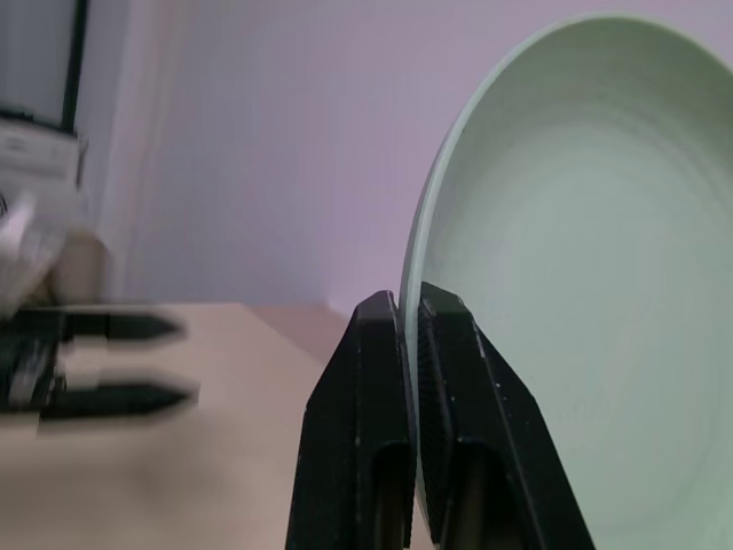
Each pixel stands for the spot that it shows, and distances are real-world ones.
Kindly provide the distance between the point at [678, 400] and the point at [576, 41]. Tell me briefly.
About 11.4 centimetres, straight-line.

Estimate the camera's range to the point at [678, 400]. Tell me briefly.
The point at [678, 400] sits about 14.4 centimetres away.

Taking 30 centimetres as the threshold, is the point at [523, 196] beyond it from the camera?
no

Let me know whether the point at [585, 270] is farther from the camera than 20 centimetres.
no

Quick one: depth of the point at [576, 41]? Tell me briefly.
Roughly 11.6 centimetres from the viewpoint.

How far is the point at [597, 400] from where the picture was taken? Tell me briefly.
The camera is 13.1 centimetres from the point at [597, 400].

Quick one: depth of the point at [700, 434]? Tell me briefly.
Somewhere near 14.5 centimetres.

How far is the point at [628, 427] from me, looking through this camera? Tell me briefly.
13.6 centimetres, roughly.

